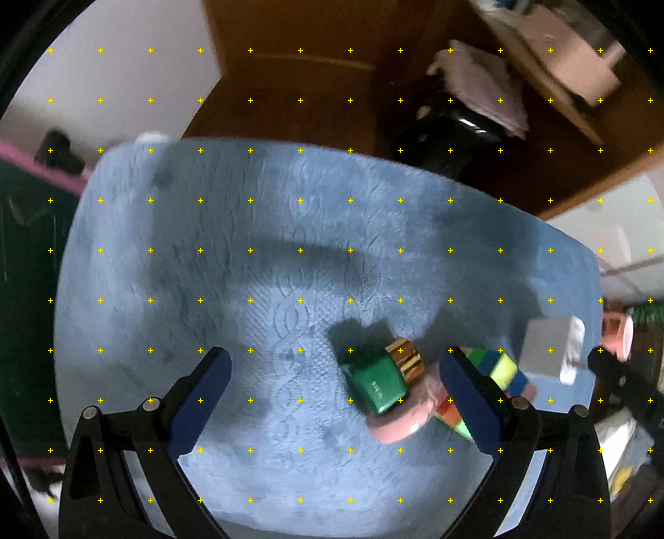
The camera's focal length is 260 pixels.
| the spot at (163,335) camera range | 0.151 m. |
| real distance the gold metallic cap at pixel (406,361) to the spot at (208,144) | 0.221 m. |
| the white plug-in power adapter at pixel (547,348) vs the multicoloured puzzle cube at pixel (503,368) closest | The multicoloured puzzle cube. |
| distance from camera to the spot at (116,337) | 0.145 m. |
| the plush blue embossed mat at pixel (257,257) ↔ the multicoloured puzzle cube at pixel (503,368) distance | 0.172 m. |
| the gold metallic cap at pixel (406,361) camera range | 0.138 m. |
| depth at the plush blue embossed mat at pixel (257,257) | 0.166 m. |
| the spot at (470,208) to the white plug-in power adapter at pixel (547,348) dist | 0.135 m. |
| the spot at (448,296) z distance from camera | 0.174 m. |
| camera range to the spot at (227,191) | 0.171 m. |
